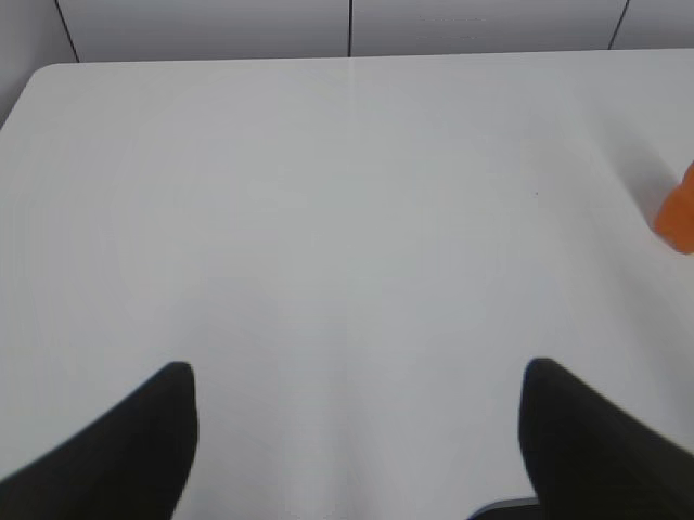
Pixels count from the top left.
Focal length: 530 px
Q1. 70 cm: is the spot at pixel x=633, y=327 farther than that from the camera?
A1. no

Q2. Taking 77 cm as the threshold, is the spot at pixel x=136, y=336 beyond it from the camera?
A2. no

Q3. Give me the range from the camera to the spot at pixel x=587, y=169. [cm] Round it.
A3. 52 cm

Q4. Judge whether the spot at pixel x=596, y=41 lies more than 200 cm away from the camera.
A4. no

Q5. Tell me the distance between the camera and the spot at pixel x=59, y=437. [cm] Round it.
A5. 32 cm

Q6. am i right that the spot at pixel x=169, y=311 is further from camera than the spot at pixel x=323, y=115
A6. no

